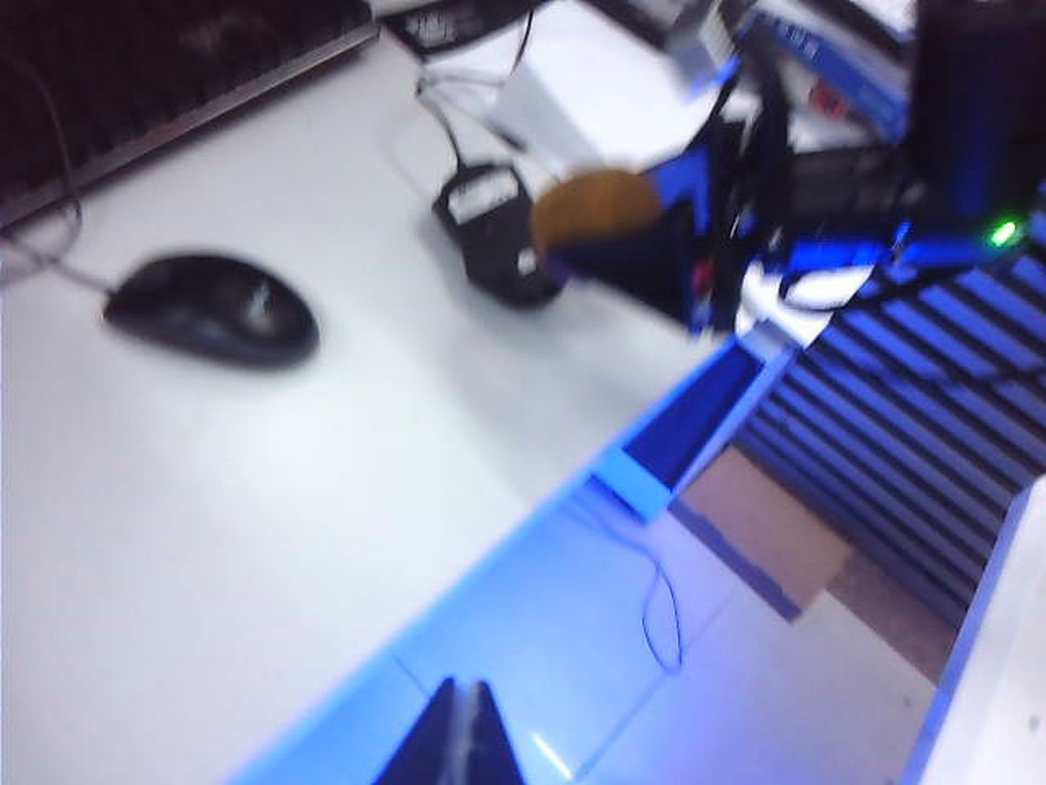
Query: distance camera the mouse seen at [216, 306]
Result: About 387 mm.
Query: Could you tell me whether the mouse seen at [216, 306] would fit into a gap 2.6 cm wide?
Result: No.
